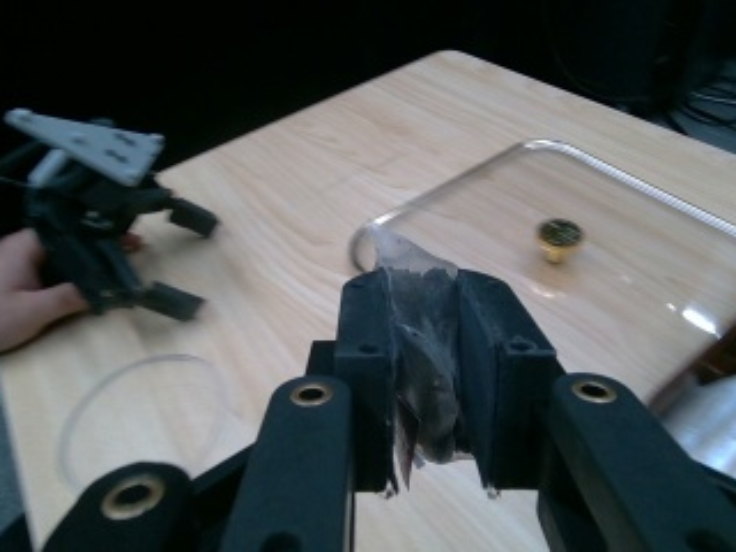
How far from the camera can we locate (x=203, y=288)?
403 mm

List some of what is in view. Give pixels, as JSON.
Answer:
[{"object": "small clear packet", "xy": [417, 346]}]

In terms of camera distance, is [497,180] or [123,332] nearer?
[123,332]

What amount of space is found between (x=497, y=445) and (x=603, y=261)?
33.7cm

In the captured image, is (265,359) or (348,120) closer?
(265,359)

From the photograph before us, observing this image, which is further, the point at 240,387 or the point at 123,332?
the point at 123,332

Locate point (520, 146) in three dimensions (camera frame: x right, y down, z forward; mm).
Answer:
(150, -128, 487)

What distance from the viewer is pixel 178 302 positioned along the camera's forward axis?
1.169 feet

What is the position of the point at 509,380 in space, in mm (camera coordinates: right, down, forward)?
(21, 15, 73)

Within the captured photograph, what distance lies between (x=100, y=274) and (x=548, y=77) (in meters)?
1.55

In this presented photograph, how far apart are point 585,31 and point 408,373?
5.407 ft

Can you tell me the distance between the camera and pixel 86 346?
0.37 m

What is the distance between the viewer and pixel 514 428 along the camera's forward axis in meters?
0.07

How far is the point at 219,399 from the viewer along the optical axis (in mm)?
328

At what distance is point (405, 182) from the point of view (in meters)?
0.47

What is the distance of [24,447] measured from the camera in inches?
12.57

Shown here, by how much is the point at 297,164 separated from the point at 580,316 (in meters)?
0.31

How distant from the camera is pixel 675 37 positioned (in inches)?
57.39
